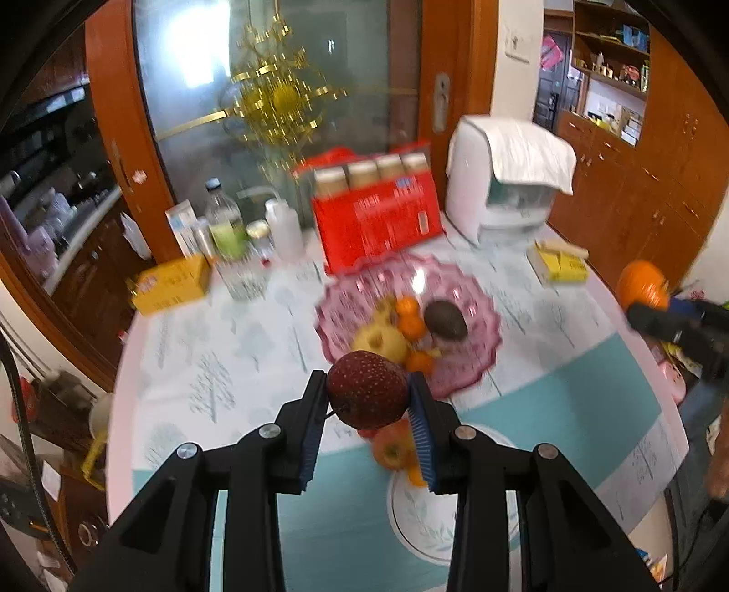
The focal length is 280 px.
please estimate depth for the point at (291, 487)
Measure in cm. A rough figure will do. Return JSON.
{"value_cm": 6}

Which of the two, the point at (402, 270) or the point at (497, 416), is further from the camera? Return JSON.
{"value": "point at (402, 270)"}

the depth at the point at (598, 301), in cm? A rough figure will do. Return JSON.
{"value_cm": 50}

distance the point at (402, 270) and the point at (497, 416)
Measure in cm. A rough figure will do. Return JSON.
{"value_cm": 30}

Measure how far the point at (431, 346) and the point at (291, 487) are from each other. Measure in cm. A rough figure will do. Return JSON.
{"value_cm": 40}

nearer the camera? the point at (431, 346) or the point at (514, 227)
Return JSON.
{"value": "point at (431, 346)"}

From the camera, how far is the point at (519, 469), in cm? A rough figure will do. Return JSON.
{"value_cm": 6}

